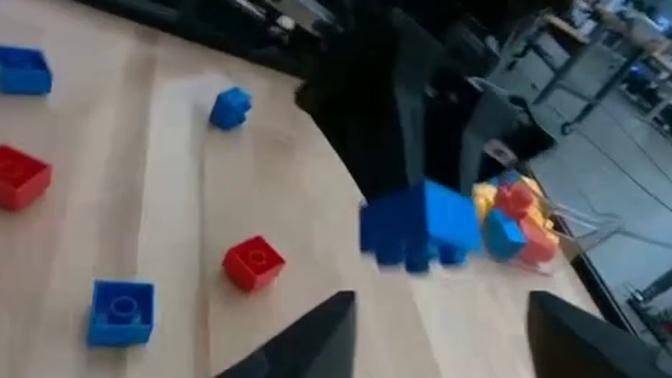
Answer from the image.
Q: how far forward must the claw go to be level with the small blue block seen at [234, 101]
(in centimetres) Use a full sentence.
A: The remaining forward travel before the fingers are even with the small blue block seen at [234, 101] is 36.8 cm.
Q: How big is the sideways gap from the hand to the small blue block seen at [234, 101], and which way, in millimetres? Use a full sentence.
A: To be in line with the small blue block seen at [234, 101], the fingertips should slide 167 mm to the left.
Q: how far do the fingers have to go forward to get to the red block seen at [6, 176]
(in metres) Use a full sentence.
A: The forward distance from the fingertips along the gripper's pointing direction to the red block seen at [6, 176] is 0.186 m.
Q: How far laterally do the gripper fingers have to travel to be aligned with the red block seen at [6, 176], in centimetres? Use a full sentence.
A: Taken left-right from the claw, the red block seen at [6, 176] is located 25.4 cm to the left.
